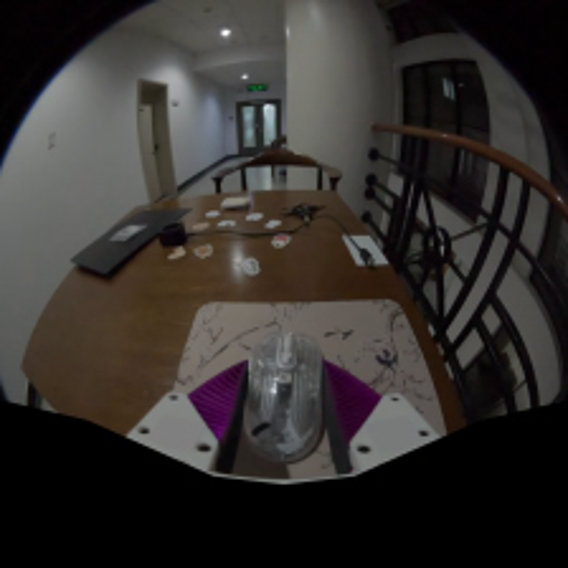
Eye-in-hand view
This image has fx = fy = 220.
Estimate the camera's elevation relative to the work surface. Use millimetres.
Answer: 196
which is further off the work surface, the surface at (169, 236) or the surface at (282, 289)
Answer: surface at (169, 236)
